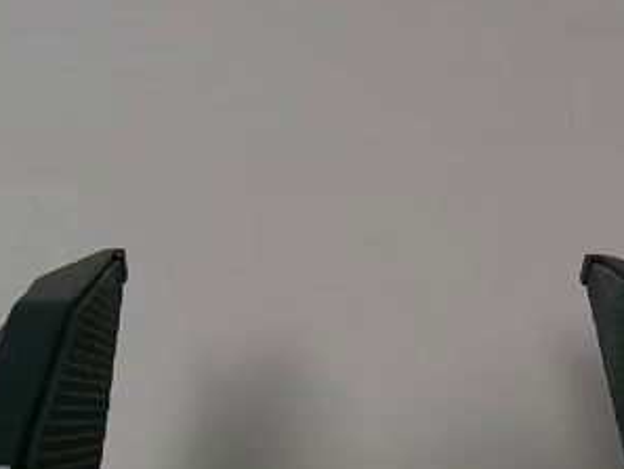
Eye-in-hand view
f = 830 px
Estimate the real-world distance between the point at [28, 425] and the point at [87, 274].
(A) 6.5 cm
(B) 3.3 cm
Answer: (B) 3.3 cm
Which of the point at [28, 425] and the point at [606, 280] is at the front, depth-wise?
(A) the point at [28, 425]
(B) the point at [606, 280]
Answer: (A) the point at [28, 425]
Say the depth of the point at [57, 314].
(A) 20.7 cm
(B) 2.4 cm
(C) 5.0 cm
(D) 10.2 cm
Answer: (D) 10.2 cm
